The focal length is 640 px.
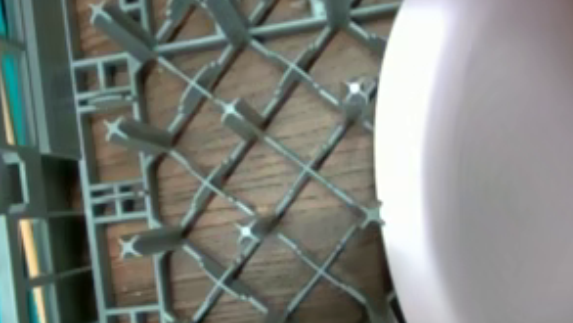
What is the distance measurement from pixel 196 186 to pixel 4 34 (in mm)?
129

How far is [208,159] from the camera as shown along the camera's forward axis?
0.36 metres

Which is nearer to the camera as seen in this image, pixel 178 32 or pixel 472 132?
pixel 472 132

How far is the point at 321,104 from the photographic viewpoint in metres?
0.36

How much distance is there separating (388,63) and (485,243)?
0.09m

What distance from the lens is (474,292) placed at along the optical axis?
27.6 centimetres

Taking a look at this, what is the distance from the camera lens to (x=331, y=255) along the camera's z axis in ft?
1.14

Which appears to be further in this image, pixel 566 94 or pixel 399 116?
pixel 399 116

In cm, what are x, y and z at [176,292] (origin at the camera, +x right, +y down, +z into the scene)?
(-6.3, 7.5, 35.4)

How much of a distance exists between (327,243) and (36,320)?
158mm

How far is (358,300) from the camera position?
33.8cm

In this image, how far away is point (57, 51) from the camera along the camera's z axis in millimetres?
343

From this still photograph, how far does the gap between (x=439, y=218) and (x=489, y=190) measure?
3.7 centimetres

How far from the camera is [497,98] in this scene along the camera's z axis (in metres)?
0.25

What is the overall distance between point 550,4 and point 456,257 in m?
0.12

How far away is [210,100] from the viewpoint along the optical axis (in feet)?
1.17

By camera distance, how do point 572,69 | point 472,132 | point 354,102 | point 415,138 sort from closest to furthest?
point 572,69 < point 472,132 < point 415,138 < point 354,102

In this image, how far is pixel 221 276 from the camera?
1.147 feet

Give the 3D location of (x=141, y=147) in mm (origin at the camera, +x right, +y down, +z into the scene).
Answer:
(-76, -7, 328)

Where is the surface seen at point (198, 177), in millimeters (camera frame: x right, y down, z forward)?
(-50, 9, 354)

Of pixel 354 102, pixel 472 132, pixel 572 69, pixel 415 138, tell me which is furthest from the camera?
pixel 354 102

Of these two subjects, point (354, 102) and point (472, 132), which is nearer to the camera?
point (472, 132)

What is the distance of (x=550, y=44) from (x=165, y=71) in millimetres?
208
